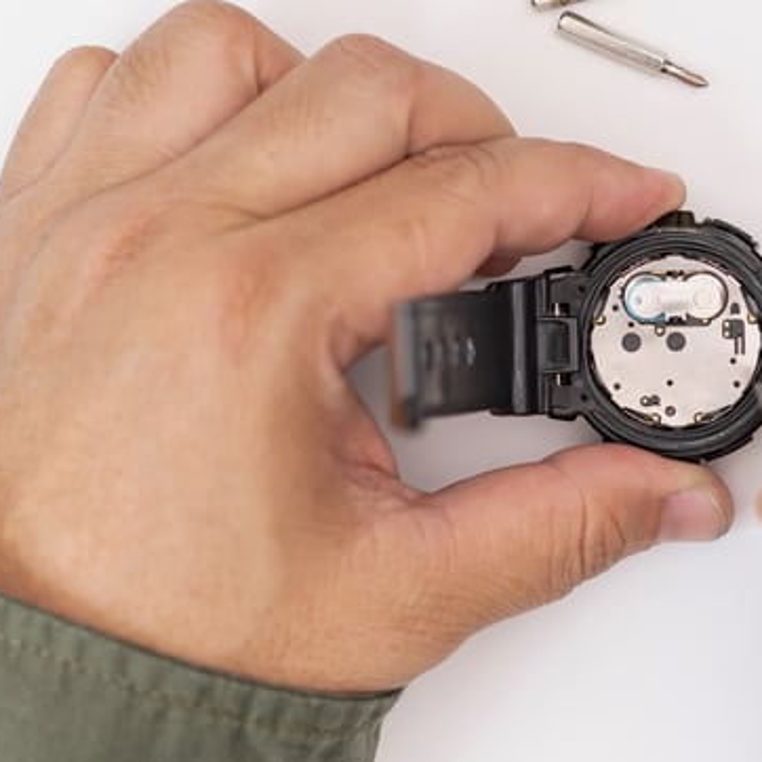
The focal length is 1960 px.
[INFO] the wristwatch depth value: 0.395 m
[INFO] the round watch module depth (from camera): 0.395 m
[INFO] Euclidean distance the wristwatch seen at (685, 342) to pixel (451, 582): 0.067 m
